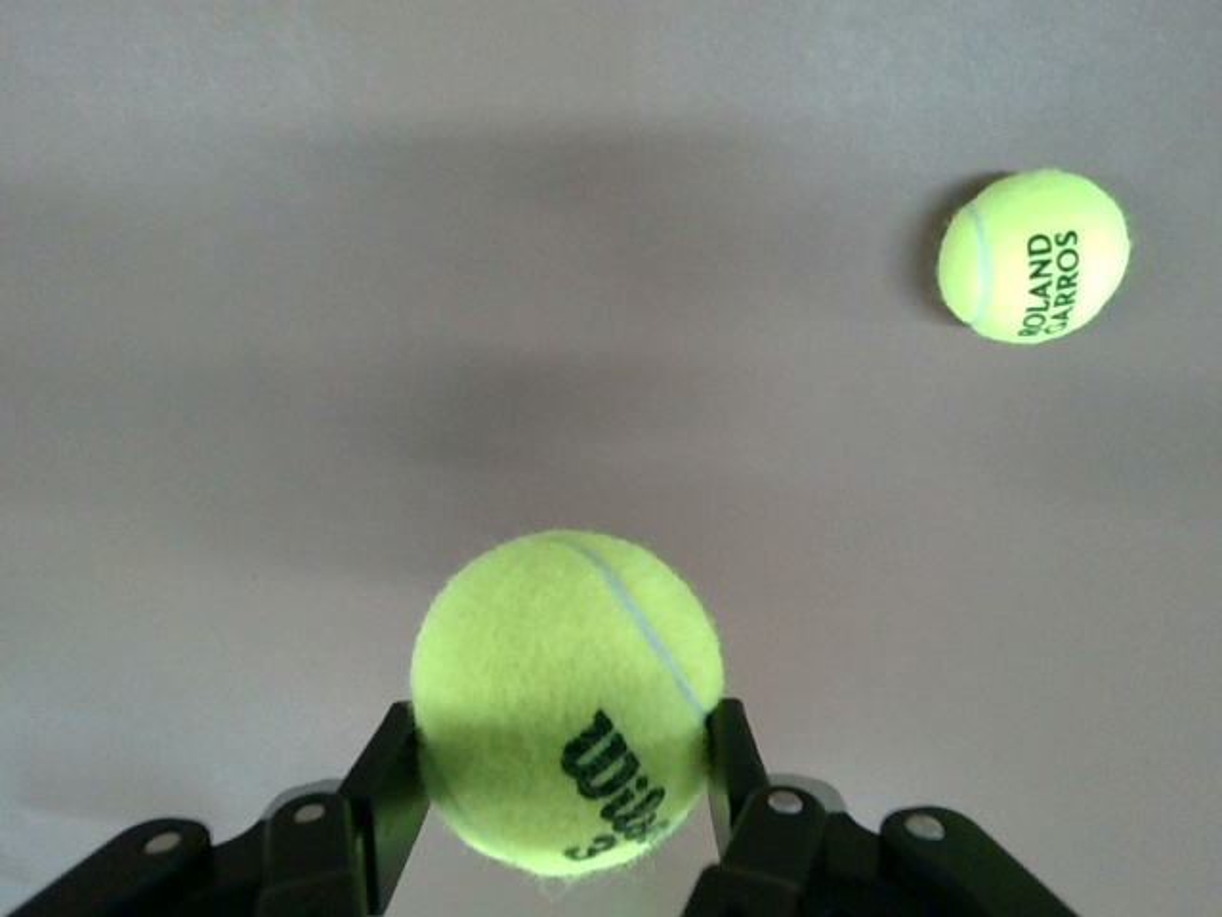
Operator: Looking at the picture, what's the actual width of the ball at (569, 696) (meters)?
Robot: Probably around 0.056 meters.
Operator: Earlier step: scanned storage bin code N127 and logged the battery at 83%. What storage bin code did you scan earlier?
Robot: N127
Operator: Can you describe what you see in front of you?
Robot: I see two yellow-green tennis balls with black printing, one between my black gripper fingers and the other on a plain grey surface toward the upper right.
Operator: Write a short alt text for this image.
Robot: A black gripper holds a yellow-green tennis ball above a plain grey surface with a second tennis ball on it.
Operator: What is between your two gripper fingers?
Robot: A tennis ball
